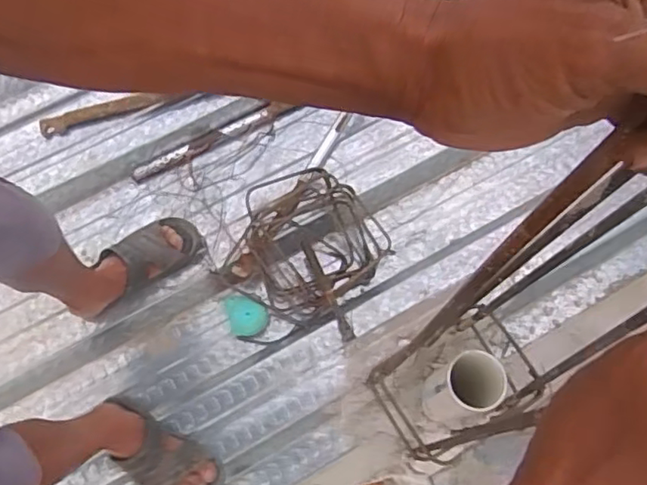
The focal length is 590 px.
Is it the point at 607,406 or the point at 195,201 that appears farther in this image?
the point at 195,201

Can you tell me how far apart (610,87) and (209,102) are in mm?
1194

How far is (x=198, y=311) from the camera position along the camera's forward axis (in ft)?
3.932

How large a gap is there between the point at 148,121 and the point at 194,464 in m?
0.716

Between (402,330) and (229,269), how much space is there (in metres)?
0.356

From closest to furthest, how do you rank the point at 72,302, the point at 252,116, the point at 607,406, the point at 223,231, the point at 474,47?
the point at 474,47 → the point at 607,406 → the point at 72,302 → the point at 223,231 → the point at 252,116

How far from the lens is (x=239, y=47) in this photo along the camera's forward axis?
23.4cm

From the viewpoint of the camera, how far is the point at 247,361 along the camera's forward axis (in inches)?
45.46

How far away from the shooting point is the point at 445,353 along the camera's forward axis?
1.128 metres

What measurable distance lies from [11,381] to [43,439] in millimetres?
412

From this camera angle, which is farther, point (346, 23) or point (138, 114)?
point (138, 114)

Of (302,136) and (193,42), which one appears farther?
(302,136)

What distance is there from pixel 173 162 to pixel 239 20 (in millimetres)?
1118

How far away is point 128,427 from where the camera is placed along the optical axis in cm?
100.9

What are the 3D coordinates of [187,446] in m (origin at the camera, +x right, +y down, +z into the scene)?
(-0.240, 0.362, 1.050)

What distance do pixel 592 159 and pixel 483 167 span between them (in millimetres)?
1058

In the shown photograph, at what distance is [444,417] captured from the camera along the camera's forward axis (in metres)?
1.107

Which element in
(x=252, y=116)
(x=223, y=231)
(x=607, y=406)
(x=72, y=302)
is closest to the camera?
(x=607, y=406)

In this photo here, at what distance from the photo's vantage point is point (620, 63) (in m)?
0.174

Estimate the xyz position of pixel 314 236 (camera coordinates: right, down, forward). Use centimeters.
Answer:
(-1.9, -1.2, 122.2)

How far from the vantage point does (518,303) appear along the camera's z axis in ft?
3.894

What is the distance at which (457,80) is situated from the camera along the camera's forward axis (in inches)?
8.09

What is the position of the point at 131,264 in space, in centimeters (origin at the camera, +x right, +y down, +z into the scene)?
(-35.9, 4.0, 110.8)
